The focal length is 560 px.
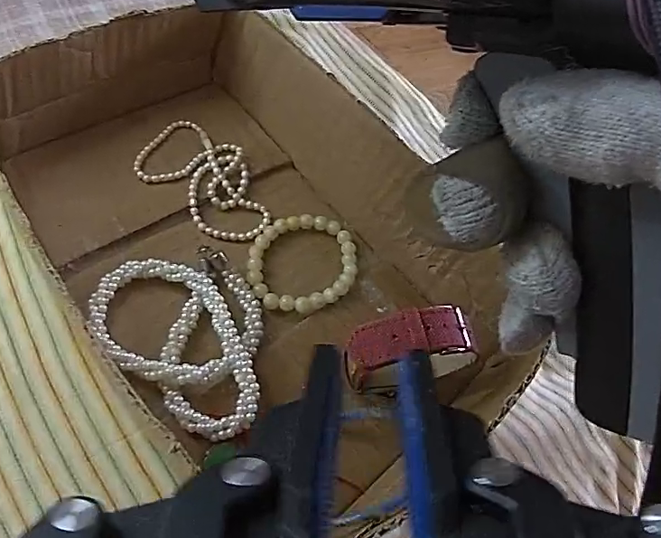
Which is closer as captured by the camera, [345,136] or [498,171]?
[498,171]

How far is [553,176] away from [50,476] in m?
0.208

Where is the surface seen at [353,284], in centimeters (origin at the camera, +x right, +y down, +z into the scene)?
(1.1, 0.8, 27.9)

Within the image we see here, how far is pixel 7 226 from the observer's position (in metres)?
0.243

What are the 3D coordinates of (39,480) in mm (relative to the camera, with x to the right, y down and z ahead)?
(-116, 85, 189)

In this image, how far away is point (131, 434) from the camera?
0.214m

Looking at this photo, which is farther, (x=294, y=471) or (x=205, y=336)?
(x=205, y=336)

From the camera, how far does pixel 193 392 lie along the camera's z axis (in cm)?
22.4

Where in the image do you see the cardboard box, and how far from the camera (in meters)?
(276, 78), 0.304 meters

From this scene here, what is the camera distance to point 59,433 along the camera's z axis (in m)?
0.202

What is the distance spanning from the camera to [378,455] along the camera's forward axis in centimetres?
23.8

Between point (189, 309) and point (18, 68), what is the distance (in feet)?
0.474

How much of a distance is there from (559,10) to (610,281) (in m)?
0.070

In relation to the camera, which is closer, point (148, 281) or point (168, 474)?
point (168, 474)

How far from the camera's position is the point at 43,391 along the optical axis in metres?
0.209

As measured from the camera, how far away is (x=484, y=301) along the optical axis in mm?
268

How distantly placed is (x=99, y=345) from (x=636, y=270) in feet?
0.521

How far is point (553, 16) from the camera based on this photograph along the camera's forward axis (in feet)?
0.318
